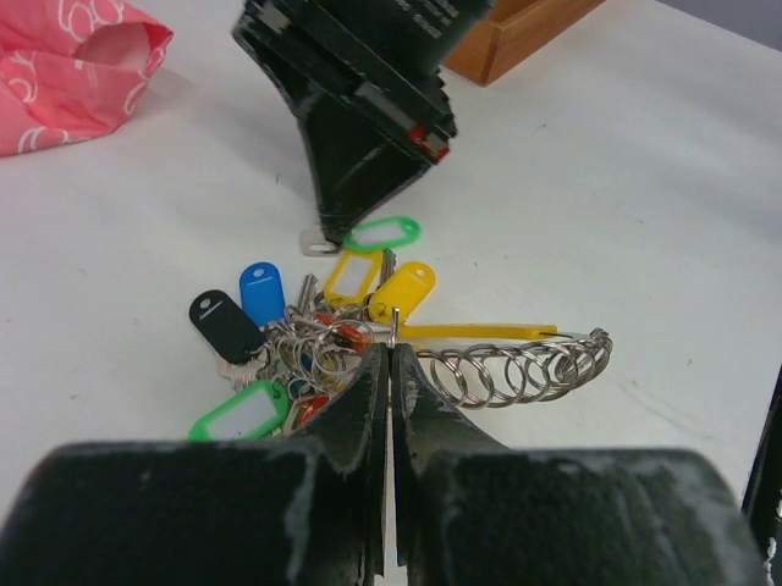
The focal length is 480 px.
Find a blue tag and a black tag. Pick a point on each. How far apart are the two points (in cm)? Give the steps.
Blue tag: pixel (259, 281), depth: about 25.0 cm
Black tag: pixel (218, 318), depth: about 23.7 cm
Gap across the image: about 2.5 cm
Depth gap = 25.0 - 23.7 = 1.3 cm
Straight-line distance = sqrt(gap across the image^2 + depth gap^2) = sqrt(2.5^2 + 1.3^2) = 2.8 cm
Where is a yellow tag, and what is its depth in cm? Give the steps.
Position in the image: (411, 283)
Opposite edges: (389, 280), (415, 307)
Apparent size = sqrt((415 - 389)^2 + (307 - 280)^2) = 37 px
Real size: about 2.0 cm
Depth = focal length * real size / apparent size = 480 * 2.0 / 37 = 25.9 cm
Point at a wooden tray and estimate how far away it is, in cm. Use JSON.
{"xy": [519, 25], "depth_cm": 37.3}
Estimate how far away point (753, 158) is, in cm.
38.1
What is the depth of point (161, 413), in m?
0.212
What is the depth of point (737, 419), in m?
0.244
